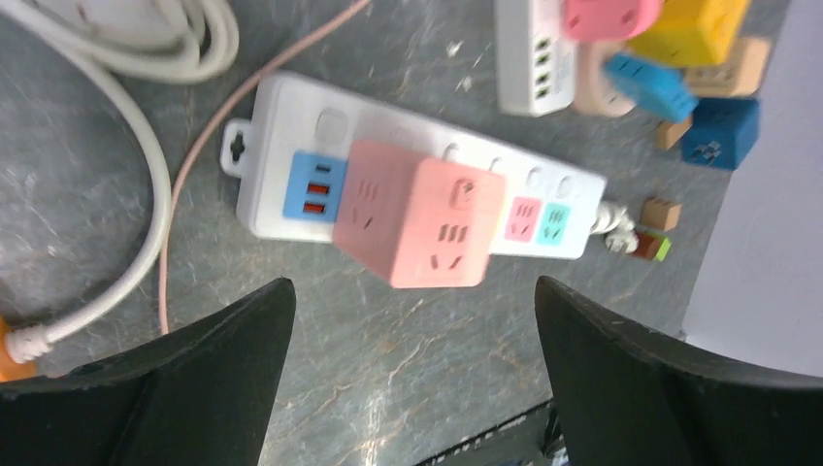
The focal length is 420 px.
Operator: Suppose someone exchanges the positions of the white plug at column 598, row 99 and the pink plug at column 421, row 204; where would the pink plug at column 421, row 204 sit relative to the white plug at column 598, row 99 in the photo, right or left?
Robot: right
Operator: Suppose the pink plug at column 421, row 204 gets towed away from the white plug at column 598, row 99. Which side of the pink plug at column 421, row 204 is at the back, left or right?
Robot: right
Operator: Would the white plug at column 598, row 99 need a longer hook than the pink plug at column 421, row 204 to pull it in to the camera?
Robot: yes
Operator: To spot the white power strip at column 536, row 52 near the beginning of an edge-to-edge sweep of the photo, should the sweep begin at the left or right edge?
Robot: right
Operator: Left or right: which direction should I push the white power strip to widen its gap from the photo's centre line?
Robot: right
